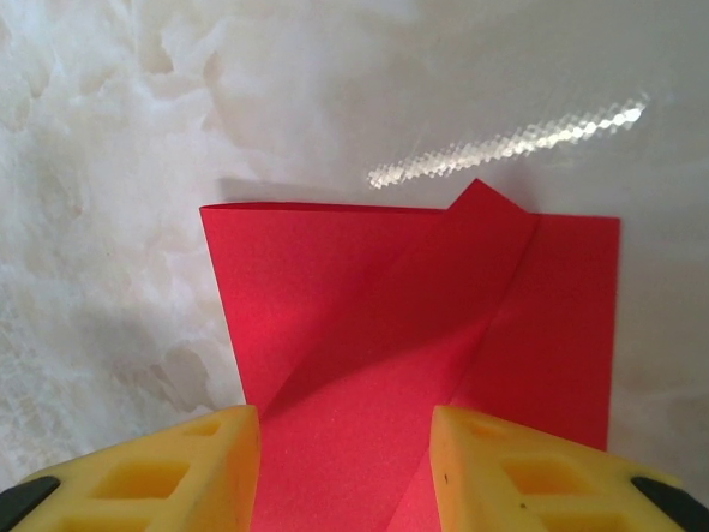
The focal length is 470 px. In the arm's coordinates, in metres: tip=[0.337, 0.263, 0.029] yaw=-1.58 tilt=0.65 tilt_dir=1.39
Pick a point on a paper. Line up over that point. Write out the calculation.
Paper: pixel (380, 316)
Spot straight below the gripper: (388, 388)
Offset right in the image: about -0.003 m
Offset up in the image: about 0.017 m
Image right, in the arm's axes = (cos(yaw), sin(yaw)) = (cos(-1.58), sin(-1.58)) = (-0.009, -1.000)
Image up, in the arm's axes = (-sin(yaw), cos(yaw)) = (1.000, -0.009)
Move = offset right * image right + offset up * image up = -0.003 * (-0.009, -1.000) + 0.017 * (1.000, -0.009) = (0.017, 0.003) m
Goal = tip + move = (0.337, 0.263) + (0.017, 0.003) = (0.354, 0.266) m
Length of the move = sqrt(0.017^2 + 0.003^2) = 0.017 m
Lined up to begin with (within 0.02 m)? 0.017 < 0.02, so yes
